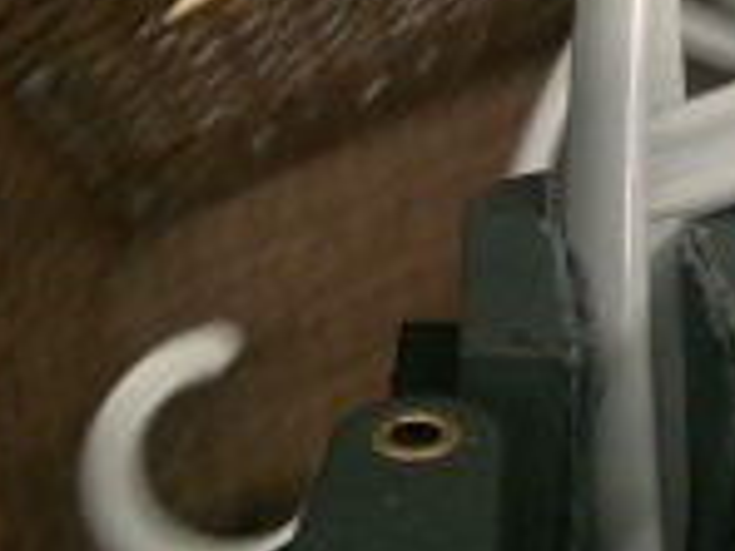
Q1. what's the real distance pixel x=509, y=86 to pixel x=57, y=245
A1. About 6.0in

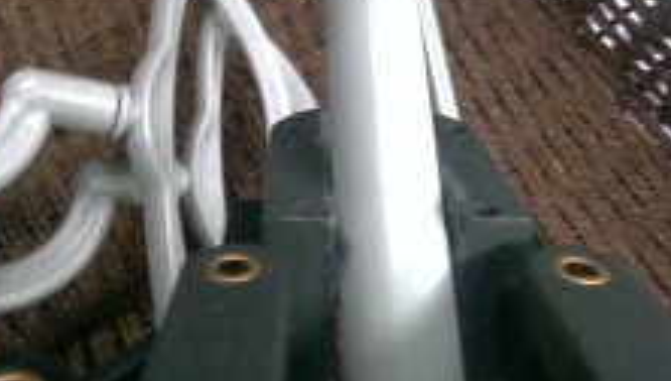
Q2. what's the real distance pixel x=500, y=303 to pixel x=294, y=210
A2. About 1.1in

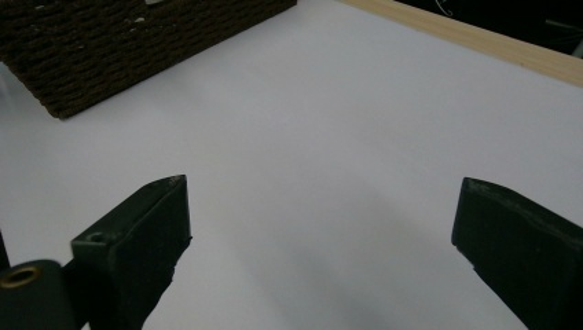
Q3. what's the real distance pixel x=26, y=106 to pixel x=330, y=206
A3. About 15.4in

